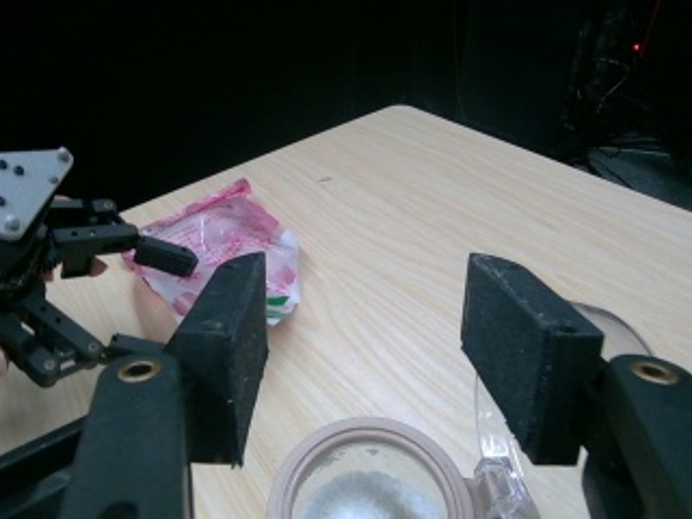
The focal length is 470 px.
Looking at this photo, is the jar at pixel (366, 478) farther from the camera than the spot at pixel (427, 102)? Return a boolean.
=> False
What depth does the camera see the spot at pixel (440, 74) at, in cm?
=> Depth: 157.1 cm.
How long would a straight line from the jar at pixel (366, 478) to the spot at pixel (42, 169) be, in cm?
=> 21.0 cm
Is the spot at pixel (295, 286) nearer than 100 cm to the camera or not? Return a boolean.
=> True
